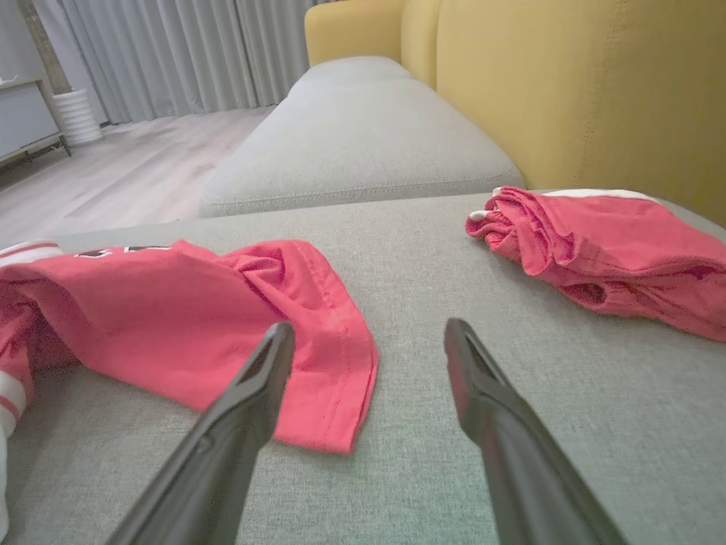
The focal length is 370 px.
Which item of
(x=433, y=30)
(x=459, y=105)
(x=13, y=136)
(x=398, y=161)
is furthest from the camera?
(x=13, y=136)

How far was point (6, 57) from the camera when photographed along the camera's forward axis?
2454mm

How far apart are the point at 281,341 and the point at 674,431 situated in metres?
0.19

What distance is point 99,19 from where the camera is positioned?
10.385 ft

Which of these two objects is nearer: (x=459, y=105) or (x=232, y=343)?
(x=232, y=343)

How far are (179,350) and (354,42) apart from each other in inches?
107.53

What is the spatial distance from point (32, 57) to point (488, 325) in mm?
3795

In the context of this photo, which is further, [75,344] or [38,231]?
[38,231]

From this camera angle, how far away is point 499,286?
0.26 meters

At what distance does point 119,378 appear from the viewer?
0.20 meters

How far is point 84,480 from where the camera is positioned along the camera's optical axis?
0.17 m

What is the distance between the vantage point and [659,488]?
5.76 inches

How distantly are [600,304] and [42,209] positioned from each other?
2.24 m

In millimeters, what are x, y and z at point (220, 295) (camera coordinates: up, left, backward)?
(-13, 81, -210)

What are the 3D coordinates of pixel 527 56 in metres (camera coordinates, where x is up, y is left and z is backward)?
(0.355, -0.270, -0.630)

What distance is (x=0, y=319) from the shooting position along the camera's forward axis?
185mm

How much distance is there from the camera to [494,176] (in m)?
0.59

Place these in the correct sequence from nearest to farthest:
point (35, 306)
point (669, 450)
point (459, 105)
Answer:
point (669, 450), point (35, 306), point (459, 105)

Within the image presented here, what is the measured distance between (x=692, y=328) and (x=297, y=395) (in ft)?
0.76

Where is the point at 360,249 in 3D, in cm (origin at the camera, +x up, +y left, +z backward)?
(1.9, 0.2, -31.8)

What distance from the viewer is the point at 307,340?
8.11 inches

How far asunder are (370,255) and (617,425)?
0.20 metres

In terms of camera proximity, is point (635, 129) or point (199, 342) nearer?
point (199, 342)
